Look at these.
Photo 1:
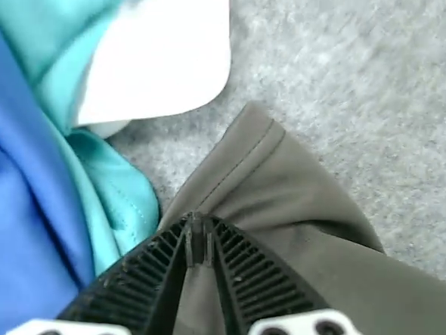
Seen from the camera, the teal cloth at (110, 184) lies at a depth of 13 cm.
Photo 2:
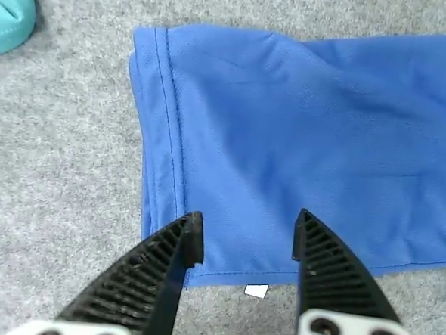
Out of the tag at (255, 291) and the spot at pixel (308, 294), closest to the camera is the spot at pixel (308, 294).
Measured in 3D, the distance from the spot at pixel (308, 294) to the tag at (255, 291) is 15 cm.
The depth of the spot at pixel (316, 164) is 22 cm.
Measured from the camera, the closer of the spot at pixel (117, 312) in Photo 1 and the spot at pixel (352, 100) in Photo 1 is the spot at pixel (117, 312) in Photo 1.
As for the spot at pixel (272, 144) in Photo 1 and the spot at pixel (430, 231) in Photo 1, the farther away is the spot at pixel (430, 231) in Photo 1.
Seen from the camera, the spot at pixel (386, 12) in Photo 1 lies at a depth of 13 cm.
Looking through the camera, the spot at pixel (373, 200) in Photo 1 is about 15 cm away.
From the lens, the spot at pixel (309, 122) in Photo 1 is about 14 cm away.
